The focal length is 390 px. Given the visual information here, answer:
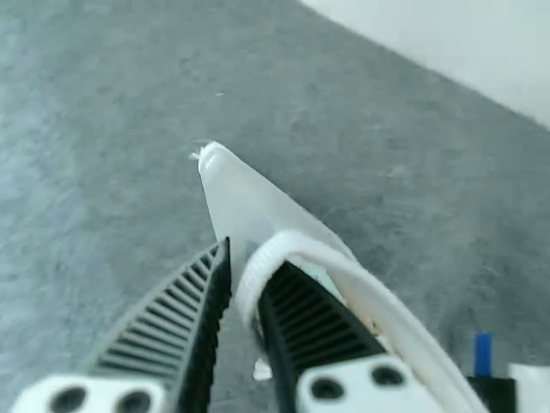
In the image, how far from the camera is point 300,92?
35.3 cm

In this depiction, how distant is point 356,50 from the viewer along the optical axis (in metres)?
0.380

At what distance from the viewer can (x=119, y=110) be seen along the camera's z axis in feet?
1.044

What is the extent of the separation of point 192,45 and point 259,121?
94mm

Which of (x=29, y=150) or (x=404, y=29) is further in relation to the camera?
(x=404, y=29)

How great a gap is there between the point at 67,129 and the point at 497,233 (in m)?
0.372

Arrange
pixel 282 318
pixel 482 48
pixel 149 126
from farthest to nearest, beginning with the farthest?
pixel 482 48, pixel 149 126, pixel 282 318

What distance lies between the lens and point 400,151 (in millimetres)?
352

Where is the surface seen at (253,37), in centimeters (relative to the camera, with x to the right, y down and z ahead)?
(-1.9, -16.1, 36.3)

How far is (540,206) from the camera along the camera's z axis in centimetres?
36.3

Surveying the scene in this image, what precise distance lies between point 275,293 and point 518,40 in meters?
0.408

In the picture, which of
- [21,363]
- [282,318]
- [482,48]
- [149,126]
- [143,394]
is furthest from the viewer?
[482,48]

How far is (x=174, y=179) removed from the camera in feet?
1.011

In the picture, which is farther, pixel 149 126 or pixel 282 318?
pixel 149 126

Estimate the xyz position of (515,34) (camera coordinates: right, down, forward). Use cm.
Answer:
(23.2, -16.8, 37.4)

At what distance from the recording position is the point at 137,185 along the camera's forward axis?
0.989ft

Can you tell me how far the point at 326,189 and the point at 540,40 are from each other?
258 millimetres

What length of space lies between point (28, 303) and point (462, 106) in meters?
0.405

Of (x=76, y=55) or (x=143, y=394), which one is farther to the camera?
(x=76, y=55)

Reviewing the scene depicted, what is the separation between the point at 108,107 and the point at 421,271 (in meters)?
0.289

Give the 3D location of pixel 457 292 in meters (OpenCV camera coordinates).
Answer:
(0.152, 0.068, 0.323)

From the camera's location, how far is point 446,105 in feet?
1.240

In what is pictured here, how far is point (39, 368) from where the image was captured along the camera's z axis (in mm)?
252
